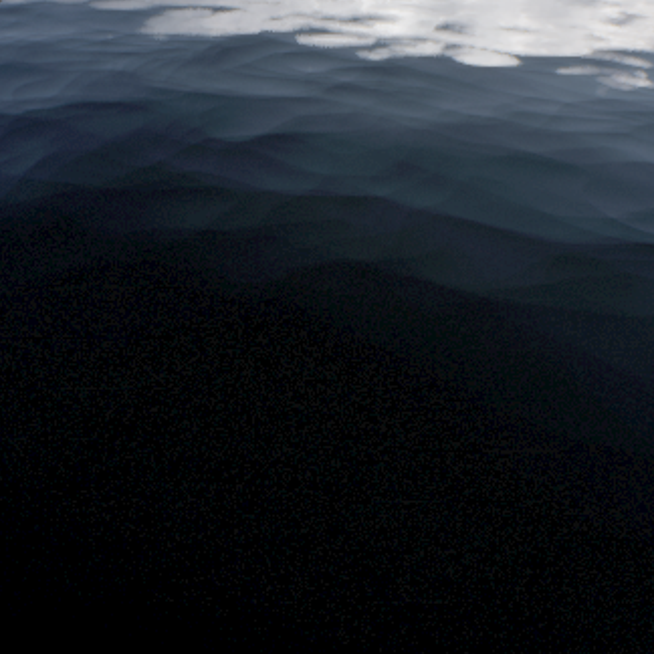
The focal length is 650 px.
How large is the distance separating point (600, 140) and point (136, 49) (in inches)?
770

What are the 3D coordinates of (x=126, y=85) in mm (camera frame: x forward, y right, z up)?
(23635, -7845, 9480)

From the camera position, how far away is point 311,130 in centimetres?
2245

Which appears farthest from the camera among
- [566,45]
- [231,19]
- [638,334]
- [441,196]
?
[566,45]

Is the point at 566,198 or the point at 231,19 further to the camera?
the point at 231,19

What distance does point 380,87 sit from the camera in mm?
27076

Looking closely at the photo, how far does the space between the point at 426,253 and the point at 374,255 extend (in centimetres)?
142

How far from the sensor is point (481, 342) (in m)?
14.4

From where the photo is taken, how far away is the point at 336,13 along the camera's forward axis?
37.1 m

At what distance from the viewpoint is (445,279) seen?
52.9 feet

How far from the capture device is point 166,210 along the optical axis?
54.8 ft

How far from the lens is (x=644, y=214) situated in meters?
20.4

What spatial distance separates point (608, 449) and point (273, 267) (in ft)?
24.8

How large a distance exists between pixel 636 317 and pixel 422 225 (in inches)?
213

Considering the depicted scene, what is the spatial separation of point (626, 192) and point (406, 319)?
11.0m

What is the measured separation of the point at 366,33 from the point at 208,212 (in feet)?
72.1

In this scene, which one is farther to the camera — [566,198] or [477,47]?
[477,47]

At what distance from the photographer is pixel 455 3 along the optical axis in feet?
141

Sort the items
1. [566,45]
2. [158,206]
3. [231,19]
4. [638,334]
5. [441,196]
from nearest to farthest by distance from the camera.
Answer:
1. [638,334]
2. [158,206]
3. [441,196]
4. [231,19]
5. [566,45]

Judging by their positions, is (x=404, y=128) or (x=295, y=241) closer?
(x=295, y=241)

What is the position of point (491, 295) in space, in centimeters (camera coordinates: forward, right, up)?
(1587, 370, 81)

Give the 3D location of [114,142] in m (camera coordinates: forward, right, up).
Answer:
(19.56, -6.85, 5.97)

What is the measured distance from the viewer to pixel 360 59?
29.9 meters
